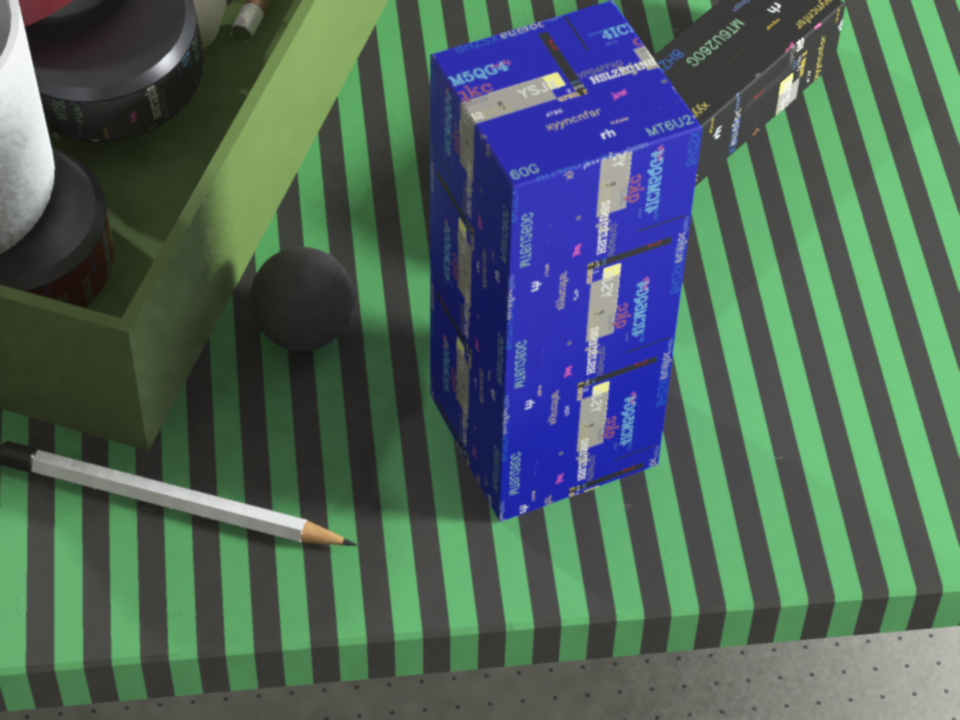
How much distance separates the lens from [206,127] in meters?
1.022

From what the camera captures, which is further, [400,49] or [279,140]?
[400,49]

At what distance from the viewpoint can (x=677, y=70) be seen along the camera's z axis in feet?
3.275

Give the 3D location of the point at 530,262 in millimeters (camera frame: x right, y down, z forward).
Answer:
(17, -33, 778)

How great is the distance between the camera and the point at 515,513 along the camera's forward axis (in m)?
0.894

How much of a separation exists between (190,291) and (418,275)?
10.9 cm

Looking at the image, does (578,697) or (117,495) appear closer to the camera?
(117,495)

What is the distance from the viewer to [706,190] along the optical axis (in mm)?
1007

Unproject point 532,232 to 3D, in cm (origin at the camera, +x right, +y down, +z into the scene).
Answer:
(1.8, -4.3, 76.6)

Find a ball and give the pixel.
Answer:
(302, 298)

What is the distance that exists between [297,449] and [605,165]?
22.0cm

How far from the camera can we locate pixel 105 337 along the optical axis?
86.3 cm

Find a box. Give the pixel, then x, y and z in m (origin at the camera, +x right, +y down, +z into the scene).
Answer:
(556, 253), at (0.026, -0.036, 0.781)

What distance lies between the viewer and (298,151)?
1004 millimetres

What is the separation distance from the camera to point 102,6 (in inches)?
38.81

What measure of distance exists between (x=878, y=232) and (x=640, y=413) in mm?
177

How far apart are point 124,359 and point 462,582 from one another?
154 mm

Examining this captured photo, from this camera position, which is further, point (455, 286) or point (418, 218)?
point (418, 218)

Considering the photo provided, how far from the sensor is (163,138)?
3.338ft
